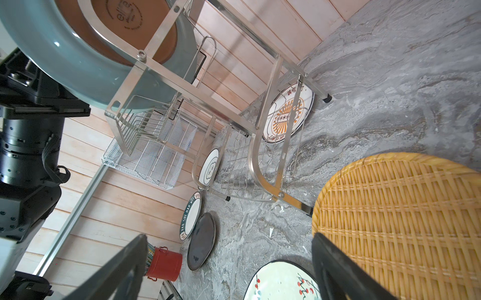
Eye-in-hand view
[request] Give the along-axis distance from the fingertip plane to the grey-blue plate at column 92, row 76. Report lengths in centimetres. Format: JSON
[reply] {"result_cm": 14.9}
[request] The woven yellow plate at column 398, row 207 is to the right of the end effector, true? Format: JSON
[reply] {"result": true}
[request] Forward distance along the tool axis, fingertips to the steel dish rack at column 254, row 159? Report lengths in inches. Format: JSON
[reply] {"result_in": 6.0}
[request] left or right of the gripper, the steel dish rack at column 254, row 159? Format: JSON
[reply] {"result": "right"}
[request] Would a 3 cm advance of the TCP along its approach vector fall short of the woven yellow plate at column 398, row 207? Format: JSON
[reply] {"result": true}
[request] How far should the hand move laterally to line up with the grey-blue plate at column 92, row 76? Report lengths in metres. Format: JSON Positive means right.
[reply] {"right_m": -0.155}
